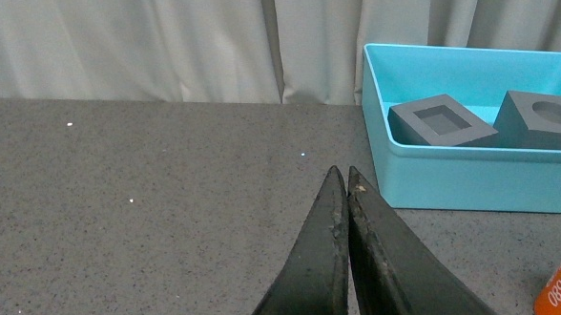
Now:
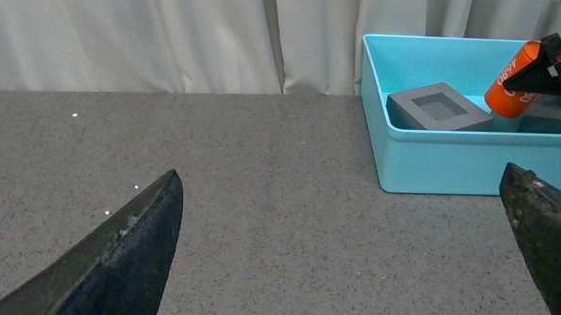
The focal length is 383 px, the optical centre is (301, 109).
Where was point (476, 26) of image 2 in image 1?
[479, 36]
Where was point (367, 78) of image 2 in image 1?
[368, 89]
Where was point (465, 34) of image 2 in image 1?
[467, 45]
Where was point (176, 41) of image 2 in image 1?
[174, 49]
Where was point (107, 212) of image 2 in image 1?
[100, 227]
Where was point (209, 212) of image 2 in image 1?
[205, 228]
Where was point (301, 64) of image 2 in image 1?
[300, 73]
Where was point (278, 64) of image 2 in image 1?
[277, 73]
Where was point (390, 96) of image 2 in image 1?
[392, 109]
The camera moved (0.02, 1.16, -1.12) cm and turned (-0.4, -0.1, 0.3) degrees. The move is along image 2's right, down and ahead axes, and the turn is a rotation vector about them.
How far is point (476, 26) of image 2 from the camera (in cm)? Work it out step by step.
In image 1: (479, 36)
Lens distortion: small
With the camera's turn undone = (479, 36) rotated by (0.4, 0.1, -0.3) degrees = (480, 32)
Parallax in y = 32 − 26 = 6 px, too small to triangulate
Depth by eye ≈ 60.4 cm
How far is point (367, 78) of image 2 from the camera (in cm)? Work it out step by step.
In image 1: (368, 89)
Lens distortion: small
With the camera's turn undone = (368, 89) rotated by (0.4, 0.1, -0.3) degrees = (369, 86)
Parallax in y = 86 − 78 = 8 px, too small to triangulate
Depth by eye ≈ 53.6 cm
